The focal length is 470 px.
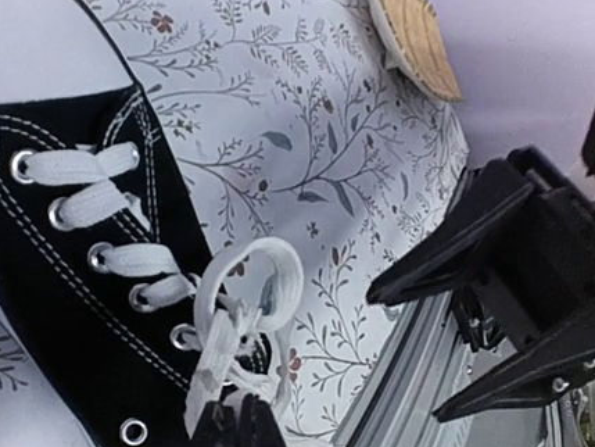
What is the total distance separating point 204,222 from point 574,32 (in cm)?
57.6

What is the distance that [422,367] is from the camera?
0.358m

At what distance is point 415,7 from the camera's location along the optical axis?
50.9 cm

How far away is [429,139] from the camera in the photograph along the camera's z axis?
485 millimetres

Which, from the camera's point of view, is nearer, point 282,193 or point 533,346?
point 533,346

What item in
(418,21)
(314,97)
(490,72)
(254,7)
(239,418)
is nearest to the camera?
(239,418)

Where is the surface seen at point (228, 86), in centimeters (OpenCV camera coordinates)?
(-3.7, -7.3, 24.4)

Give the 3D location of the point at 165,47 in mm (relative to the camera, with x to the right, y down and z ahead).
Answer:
(-63, -85, 213)

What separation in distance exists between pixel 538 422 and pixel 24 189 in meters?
0.829

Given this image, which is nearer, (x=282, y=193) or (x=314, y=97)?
(x=282, y=193)

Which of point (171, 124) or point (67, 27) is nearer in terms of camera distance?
point (67, 27)

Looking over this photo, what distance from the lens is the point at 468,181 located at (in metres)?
0.618

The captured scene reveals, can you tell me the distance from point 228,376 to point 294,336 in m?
0.131

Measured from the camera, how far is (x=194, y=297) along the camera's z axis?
0.139 m

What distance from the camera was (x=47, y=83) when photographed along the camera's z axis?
119mm

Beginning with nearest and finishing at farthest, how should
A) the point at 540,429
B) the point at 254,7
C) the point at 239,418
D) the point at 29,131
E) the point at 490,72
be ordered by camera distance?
the point at 239,418 < the point at 29,131 < the point at 254,7 < the point at 490,72 < the point at 540,429

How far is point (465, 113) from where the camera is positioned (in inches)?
25.47

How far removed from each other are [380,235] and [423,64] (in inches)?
10.02

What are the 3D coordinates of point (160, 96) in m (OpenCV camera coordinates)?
(-0.063, -0.058, 0.205)

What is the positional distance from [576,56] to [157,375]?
0.644 m

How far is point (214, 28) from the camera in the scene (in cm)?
24.6

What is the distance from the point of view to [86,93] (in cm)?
13.2
